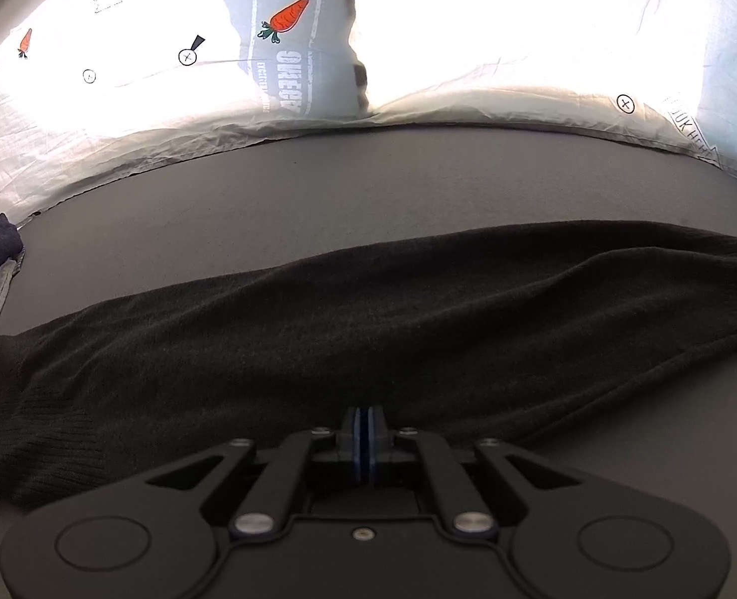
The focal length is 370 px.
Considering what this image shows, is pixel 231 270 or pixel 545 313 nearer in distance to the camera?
pixel 545 313

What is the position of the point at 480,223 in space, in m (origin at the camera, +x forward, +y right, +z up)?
(0.267, 0.084, 0.057)

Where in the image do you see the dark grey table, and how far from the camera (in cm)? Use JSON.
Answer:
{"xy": [359, 186], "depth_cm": 32.2}

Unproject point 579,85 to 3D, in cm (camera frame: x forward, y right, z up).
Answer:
(36.3, 26.7, 27.9)

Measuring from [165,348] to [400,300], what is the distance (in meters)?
0.134

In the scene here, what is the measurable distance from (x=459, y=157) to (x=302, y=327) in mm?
253

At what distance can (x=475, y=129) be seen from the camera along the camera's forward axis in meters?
0.399

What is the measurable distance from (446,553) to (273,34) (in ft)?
1.573

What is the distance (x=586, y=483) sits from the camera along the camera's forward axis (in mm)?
59

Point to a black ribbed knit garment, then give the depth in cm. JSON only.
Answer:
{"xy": [359, 317], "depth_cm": 19.3}

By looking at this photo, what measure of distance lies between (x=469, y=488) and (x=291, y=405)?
0.361 ft

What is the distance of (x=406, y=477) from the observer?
8.7 cm

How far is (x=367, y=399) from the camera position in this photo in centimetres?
16.0

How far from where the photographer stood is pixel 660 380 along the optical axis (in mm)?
145

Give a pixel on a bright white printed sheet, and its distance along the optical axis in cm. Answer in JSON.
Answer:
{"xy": [510, 66], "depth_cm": 35.7}

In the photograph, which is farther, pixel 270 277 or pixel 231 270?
pixel 231 270

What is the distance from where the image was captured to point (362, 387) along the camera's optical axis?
16.3 cm

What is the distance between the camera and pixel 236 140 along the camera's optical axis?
449 millimetres

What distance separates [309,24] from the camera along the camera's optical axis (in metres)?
0.338

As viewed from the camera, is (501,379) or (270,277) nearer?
(501,379)
